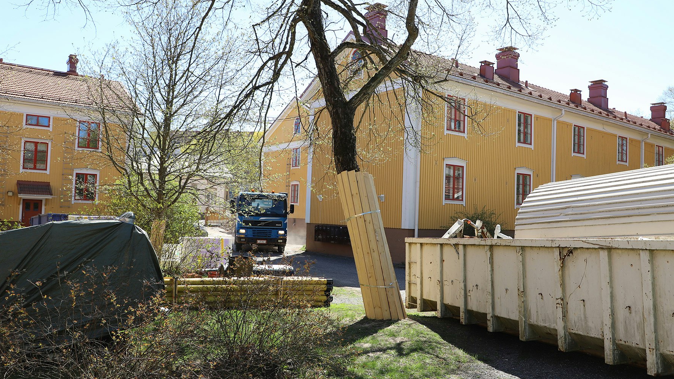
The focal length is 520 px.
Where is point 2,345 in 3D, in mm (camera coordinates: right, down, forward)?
(-3013, 1407, 4785)

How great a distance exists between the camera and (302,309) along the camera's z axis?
18.6 feet

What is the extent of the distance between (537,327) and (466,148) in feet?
54.4

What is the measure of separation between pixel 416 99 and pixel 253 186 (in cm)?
695

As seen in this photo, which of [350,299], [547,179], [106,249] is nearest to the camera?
[106,249]

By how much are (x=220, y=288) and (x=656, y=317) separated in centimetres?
454

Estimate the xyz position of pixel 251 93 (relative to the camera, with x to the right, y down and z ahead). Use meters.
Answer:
(-1.45, -1.61, 8.87)

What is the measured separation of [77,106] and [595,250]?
2022 centimetres

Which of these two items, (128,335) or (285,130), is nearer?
(128,335)

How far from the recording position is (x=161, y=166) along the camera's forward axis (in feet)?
44.1

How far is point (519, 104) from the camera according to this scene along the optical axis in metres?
24.0

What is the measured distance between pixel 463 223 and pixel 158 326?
516cm

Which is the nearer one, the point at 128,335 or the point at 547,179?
the point at 128,335

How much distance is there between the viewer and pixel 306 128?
1022 centimetres

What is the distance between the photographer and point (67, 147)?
690 inches

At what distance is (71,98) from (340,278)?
71.3ft

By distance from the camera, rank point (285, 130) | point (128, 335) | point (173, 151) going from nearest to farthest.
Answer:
point (128, 335)
point (173, 151)
point (285, 130)

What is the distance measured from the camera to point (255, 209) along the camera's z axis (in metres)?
22.2

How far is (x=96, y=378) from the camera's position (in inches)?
167

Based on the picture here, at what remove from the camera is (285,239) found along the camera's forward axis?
22.3 meters

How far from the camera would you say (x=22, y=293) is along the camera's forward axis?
6.14 m

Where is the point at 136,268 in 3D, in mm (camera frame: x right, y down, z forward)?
(-2520, 997, 6640)

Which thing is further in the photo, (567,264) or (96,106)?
(96,106)
